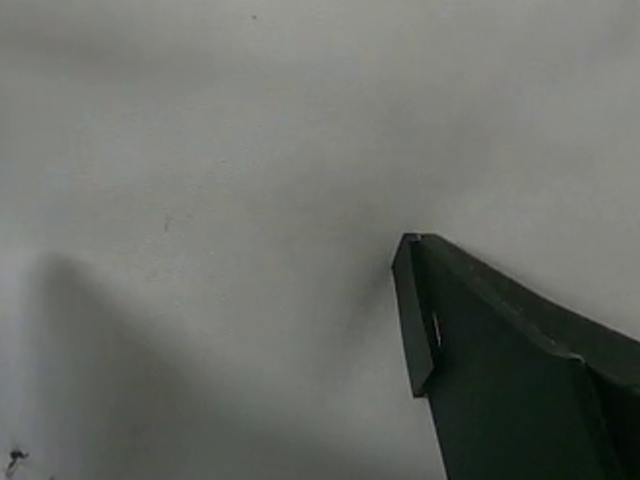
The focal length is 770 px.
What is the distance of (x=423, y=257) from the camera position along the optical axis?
14.4cm

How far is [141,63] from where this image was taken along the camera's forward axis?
173mm

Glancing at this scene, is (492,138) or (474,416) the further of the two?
(492,138)

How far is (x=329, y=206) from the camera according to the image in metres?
0.164

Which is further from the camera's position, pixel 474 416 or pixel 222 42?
pixel 222 42

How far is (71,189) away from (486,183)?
0.091 meters

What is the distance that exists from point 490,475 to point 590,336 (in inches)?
1.06

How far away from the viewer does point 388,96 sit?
16.7cm

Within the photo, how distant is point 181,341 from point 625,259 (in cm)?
9.2

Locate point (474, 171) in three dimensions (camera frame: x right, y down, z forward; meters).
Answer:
(0.032, -0.015, 0.168)

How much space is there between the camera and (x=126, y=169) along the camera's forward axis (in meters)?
0.169

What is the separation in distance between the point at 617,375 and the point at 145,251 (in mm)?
105

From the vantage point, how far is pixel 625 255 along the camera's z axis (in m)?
0.165

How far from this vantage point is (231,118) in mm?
169

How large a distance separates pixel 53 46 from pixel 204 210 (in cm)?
5.7

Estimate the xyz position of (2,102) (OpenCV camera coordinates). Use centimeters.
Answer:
(-7.7, -3.3, 17.7)

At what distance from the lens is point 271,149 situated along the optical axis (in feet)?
0.545

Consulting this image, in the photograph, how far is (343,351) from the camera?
0.518ft

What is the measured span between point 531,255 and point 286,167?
53 millimetres

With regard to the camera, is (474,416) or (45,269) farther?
(45,269)

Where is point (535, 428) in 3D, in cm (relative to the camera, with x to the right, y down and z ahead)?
(2.5, 2.2, 9.8)
